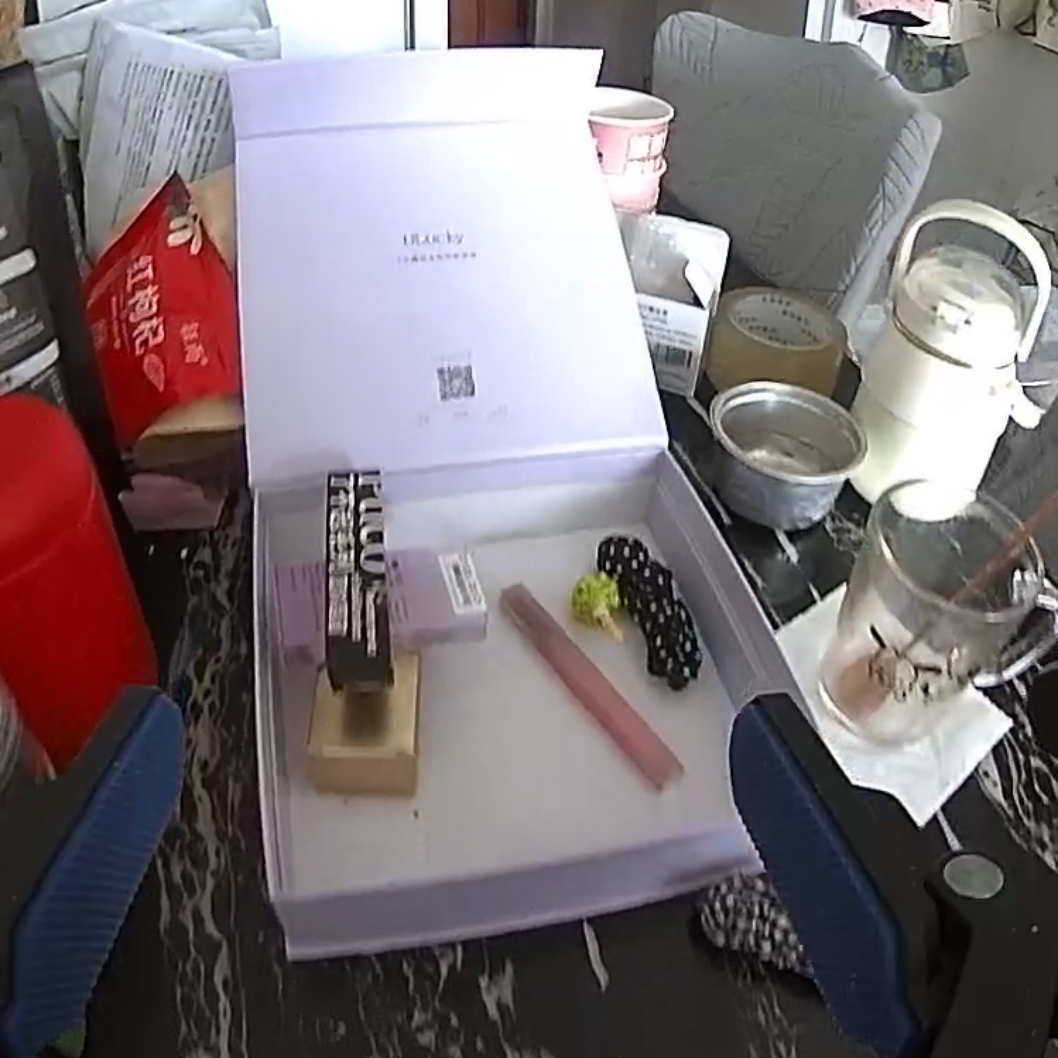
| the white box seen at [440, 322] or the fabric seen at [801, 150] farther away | The fabric. |
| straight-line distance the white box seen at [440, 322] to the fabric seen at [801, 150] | 0.508 meters. |
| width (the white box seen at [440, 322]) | 0.225 meters. |
